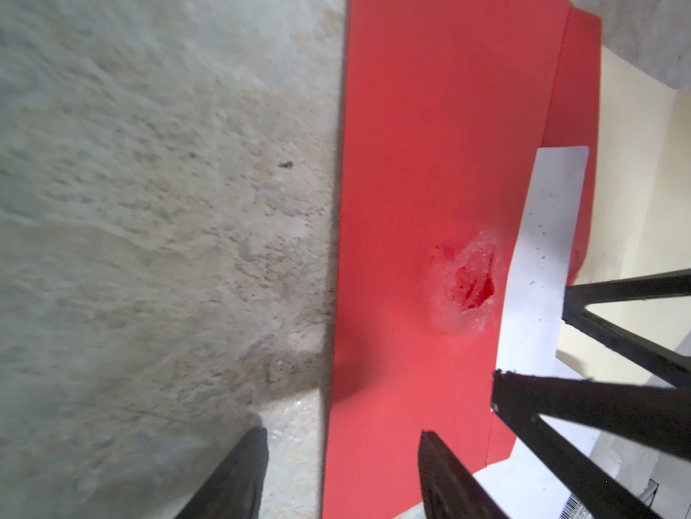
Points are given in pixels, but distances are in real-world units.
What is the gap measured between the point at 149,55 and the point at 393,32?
0.217 ft

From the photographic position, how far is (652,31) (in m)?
0.17

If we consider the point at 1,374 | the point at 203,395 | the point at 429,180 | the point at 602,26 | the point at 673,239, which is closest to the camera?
the point at 1,374

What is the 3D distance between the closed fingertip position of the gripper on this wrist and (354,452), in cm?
2.9

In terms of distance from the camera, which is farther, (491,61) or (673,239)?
(673,239)

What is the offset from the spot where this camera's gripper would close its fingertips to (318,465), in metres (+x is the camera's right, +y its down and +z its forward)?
(-0.009, 0.018, 0.017)

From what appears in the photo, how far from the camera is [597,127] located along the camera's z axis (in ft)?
0.52

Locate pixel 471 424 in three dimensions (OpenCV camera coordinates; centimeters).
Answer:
(6.7, 8.3, 15.0)

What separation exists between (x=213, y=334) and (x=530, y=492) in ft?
0.81

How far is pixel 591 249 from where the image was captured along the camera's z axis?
18.3cm

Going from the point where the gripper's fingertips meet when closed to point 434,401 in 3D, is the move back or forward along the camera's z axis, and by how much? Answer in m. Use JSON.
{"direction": "forward", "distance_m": 0.041}

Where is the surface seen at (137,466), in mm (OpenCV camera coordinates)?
(-57, 53, 76)

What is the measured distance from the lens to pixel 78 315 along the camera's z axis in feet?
0.21

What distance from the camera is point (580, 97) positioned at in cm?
14.4

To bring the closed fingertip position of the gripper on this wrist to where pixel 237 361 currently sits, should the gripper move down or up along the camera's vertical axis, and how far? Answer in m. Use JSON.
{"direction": "up", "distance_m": 0.028}

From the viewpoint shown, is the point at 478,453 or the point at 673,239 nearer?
the point at 478,453

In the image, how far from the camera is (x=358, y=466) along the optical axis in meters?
0.12

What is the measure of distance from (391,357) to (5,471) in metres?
0.11

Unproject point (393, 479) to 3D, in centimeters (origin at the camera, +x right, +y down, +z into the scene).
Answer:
(2.2, 9.5, 12.9)

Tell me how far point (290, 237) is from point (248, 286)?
18mm

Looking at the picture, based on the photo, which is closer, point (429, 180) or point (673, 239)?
point (429, 180)

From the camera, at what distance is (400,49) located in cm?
9.3

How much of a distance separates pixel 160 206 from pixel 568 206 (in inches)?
7.21

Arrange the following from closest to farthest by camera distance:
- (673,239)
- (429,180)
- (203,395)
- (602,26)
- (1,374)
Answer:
1. (1,374)
2. (203,395)
3. (429,180)
4. (602,26)
5. (673,239)

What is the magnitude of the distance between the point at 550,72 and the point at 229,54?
0.13 metres

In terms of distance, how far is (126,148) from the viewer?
2.57 inches

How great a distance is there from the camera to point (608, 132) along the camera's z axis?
0.17 m
